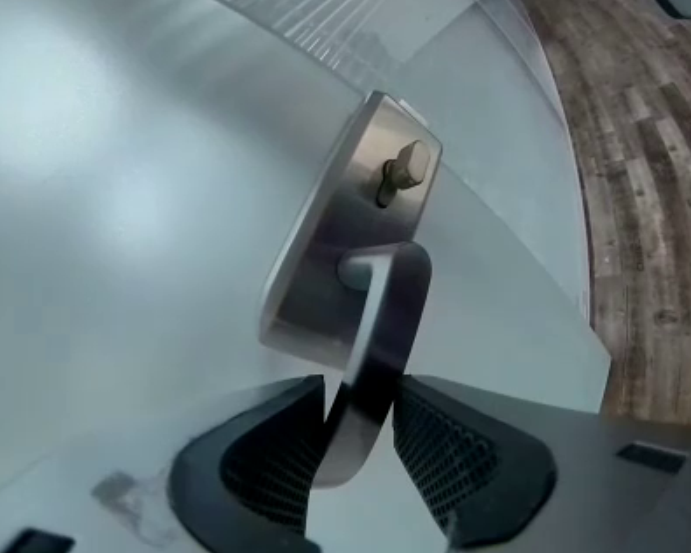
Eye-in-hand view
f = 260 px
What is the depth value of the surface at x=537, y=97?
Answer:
Somewhere near 82.0 cm.
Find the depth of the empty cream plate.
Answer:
I can't tell, because I don't see any empty cream plate.
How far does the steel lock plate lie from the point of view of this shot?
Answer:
Approximately 13.8 cm.
